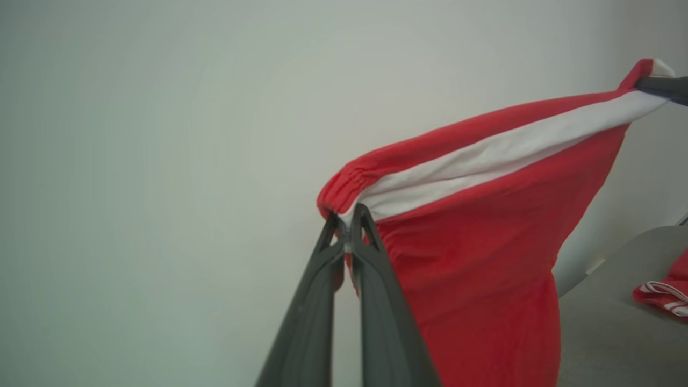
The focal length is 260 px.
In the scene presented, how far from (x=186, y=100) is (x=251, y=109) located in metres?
0.073

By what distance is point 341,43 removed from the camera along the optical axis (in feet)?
1.146

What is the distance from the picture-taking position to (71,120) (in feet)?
0.890

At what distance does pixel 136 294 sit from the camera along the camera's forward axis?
29.9 cm

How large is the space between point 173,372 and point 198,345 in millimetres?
35

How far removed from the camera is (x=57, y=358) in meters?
0.248

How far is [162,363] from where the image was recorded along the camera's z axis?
0.276 meters

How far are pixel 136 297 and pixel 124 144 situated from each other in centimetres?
17.8

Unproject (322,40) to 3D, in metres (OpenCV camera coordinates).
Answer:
(-0.025, -0.194, 0.341)

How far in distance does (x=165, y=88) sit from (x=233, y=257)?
21.9 centimetres

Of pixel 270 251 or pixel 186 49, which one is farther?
pixel 270 251

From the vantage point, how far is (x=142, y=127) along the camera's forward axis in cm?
29.4

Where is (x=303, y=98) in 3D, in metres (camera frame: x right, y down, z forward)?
(-0.049, -0.117, 0.345)

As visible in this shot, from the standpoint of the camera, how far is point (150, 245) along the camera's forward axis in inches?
12.31

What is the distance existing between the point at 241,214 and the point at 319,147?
0.453 feet

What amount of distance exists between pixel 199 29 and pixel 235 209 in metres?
0.219

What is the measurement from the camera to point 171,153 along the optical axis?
30.8cm

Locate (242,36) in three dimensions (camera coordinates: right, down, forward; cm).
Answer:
(-11.9, -18.3, 31.2)

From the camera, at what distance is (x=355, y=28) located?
0.352m

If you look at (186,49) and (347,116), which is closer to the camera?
(186,49)
